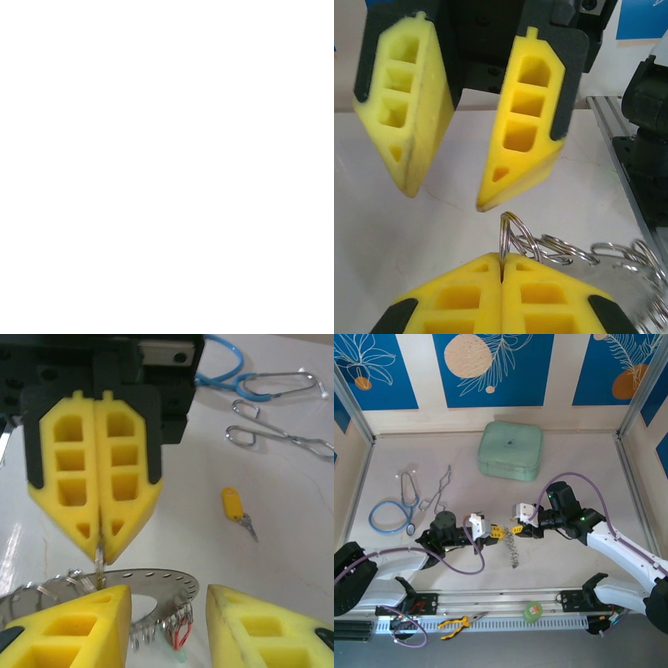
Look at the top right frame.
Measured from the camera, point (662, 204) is 32.9 centimetres away.
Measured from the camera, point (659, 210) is 32.2 centimetres away.
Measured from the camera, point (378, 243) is 31.5 centimetres away.
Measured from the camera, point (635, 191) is 35.5 centimetres away.
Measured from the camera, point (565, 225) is 32.1 centimetres away.
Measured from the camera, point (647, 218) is 31.7 centimetres away.
